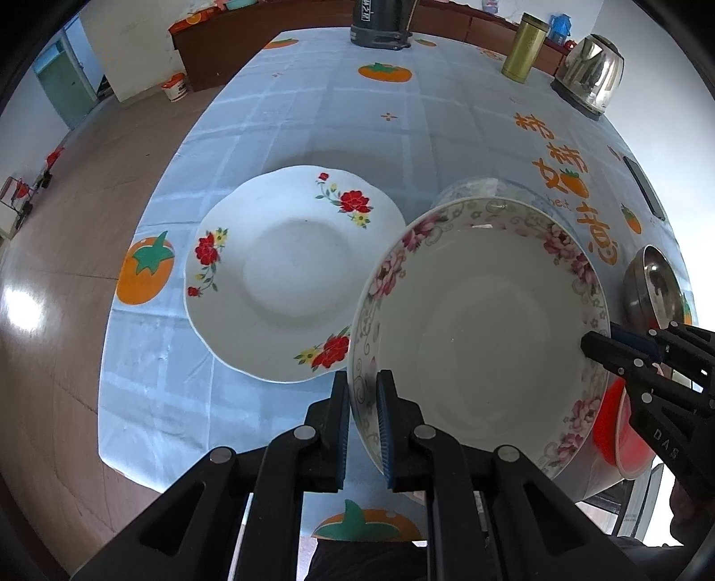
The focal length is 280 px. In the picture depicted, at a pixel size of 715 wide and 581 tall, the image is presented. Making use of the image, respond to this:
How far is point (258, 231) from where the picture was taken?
0.220 m

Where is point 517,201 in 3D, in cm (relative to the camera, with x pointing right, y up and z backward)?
(8.7, 5.9, -12.7)

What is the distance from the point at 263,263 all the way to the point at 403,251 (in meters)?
0.136

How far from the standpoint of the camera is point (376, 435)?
0.113m

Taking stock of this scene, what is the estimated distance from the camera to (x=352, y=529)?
15.8cm

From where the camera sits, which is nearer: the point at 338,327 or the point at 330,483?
the point at 330,483

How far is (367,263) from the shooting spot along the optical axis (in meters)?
0.213

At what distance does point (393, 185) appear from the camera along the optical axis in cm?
24.6

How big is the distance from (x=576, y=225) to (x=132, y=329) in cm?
50.1

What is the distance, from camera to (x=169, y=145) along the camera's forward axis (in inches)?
55.18

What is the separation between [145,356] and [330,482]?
227 mm

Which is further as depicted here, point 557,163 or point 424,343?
point 557,163

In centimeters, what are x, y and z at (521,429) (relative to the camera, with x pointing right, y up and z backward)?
(10.1, -7.6, -13.8)

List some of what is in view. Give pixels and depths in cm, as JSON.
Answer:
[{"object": "red-flowered plate", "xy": [286, 271], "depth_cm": 21.5}, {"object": "pink-flowered bowl", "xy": [481, 321], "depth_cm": 14.6}, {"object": "bench", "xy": [313, 112], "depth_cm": 28.5}]

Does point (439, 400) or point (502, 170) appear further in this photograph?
point (502, 170)

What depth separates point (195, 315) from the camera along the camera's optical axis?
0.175 metres

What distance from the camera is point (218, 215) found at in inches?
7.92

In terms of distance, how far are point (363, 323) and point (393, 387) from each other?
0.030 m
